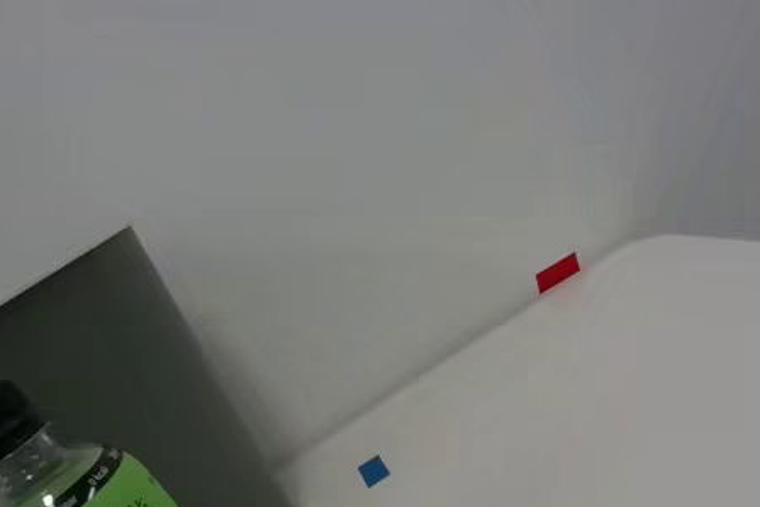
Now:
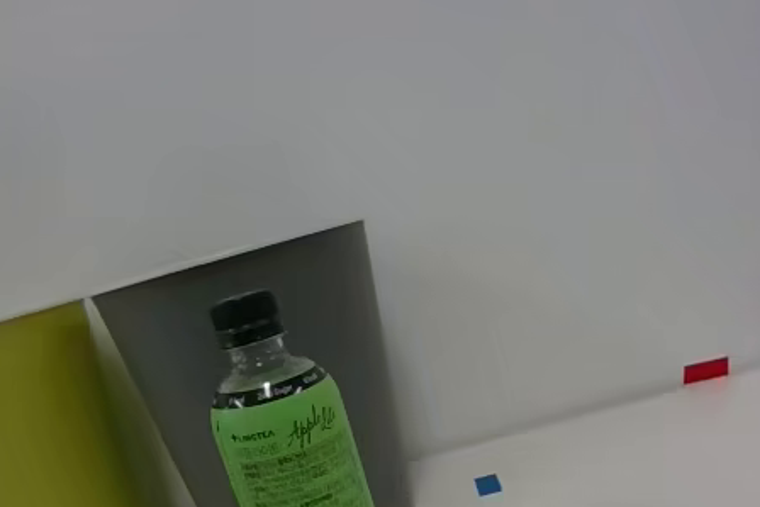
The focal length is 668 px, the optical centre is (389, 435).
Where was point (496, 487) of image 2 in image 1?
[383, 471]
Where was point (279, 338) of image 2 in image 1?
[43, 434]
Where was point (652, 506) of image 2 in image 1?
[549, 449]
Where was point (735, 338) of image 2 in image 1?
[578, 231]
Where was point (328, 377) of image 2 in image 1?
[125, 458]
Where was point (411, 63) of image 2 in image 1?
[130, 14]
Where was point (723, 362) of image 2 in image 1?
[571, 258]
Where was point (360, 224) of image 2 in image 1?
[125, 233]
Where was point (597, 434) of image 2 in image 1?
[471, 377]
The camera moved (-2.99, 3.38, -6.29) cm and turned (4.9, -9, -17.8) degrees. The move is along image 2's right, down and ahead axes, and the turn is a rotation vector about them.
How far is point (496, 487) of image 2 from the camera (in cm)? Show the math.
Match in image 1: (383, 471)
Lens distortion: small
Without the rotation = (383, 471) rotated by (-4.9, 9, 17.8) degrees = (467, 541)
Parallax in y = 541 - 487 = 54 px
Pixels from centre = 541 - 435 = 106 px
Depth = (focal length * move down - pixels from centre * move ahead) / parallax = (668 * 3.38 - 106 * (-6.29)) / 54 = (2257.84 - (-666.74)) / 54 = 2924.58 / 54 = 54.2 cm
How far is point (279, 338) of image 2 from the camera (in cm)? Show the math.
Match in image 1: (43, 434)
Lens distortion: small
Without the rotation = (43, 434) rotated by (-4.9, 9, 17.8) degrees = (173, 405)
Parallax in x = 173 - 279 = -106 px
Pixels from centre = 173 - 389 = -216 px
Depth = (focal length * move right - pixels from centre * move ahead) / parallax = (668 * (-2.99) - (-216) * (-6.29)) / (-106) = (-1997.32 - 1358.64) / (-106) = -3355.96 / (-106) = 31.7 cm
